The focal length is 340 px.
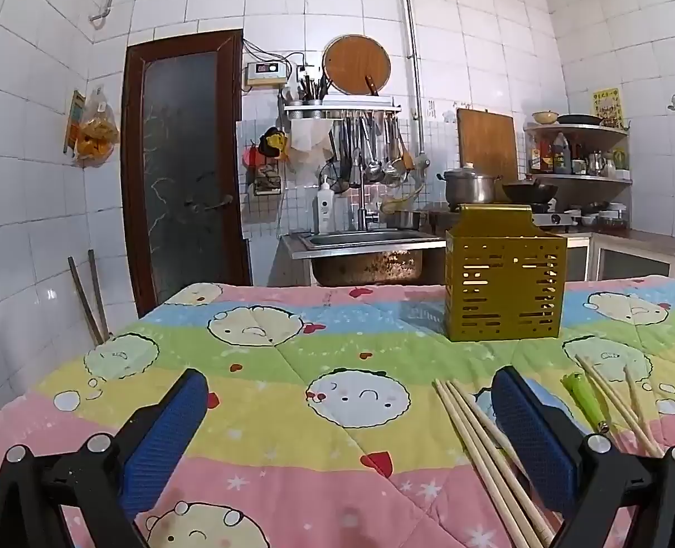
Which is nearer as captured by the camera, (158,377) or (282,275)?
(158,377)

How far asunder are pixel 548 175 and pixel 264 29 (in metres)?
1.87

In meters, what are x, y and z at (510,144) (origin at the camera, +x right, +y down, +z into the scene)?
(1.080, -0.816, 1.857)

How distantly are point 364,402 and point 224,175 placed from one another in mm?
1552

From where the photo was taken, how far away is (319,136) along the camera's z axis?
59.03 inches

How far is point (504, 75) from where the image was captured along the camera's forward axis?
1.79 metres

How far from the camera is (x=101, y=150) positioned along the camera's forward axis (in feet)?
4.48

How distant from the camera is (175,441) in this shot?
0.08 metres

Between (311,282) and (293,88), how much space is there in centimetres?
100.0

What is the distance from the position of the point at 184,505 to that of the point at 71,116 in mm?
1847

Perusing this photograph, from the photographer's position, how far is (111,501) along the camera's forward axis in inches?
1.78

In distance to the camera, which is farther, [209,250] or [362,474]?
[209,250]

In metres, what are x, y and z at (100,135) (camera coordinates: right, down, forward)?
(-1.180, -0.683, 1.307)

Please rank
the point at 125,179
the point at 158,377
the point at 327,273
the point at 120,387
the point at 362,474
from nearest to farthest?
the point at 362,474 → the point at 120,387 → the point at 158,377 → the point at 327,273 → the point at 125,179

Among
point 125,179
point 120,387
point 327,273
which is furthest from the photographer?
point 125,179

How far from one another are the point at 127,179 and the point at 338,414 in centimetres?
173.0

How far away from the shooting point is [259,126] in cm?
157.4

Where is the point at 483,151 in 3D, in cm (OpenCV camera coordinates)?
(86.0, -73.1, 182.2)

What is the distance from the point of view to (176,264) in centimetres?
164.0

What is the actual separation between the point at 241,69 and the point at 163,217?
85.0cm

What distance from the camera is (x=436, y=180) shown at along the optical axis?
1774 millimetres

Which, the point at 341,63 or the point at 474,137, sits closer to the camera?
the point at 341,63

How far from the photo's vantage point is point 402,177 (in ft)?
5.61
